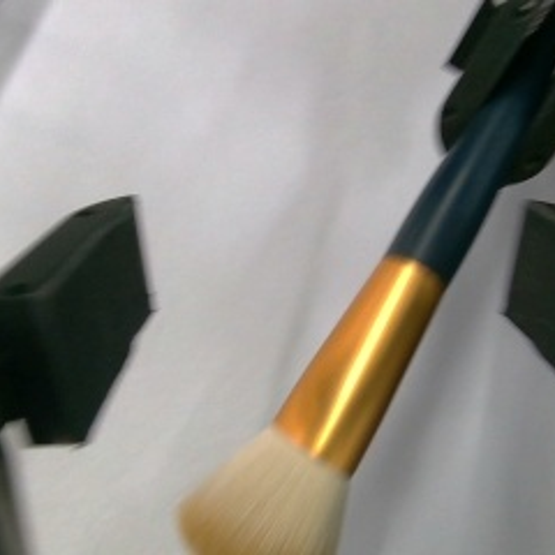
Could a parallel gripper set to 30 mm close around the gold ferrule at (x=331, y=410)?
yes

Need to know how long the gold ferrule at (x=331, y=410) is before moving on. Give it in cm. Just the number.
5

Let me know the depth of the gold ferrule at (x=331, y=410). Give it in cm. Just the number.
10

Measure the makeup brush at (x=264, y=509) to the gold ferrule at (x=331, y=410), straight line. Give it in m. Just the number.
0.02

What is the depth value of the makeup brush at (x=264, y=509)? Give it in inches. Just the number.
4

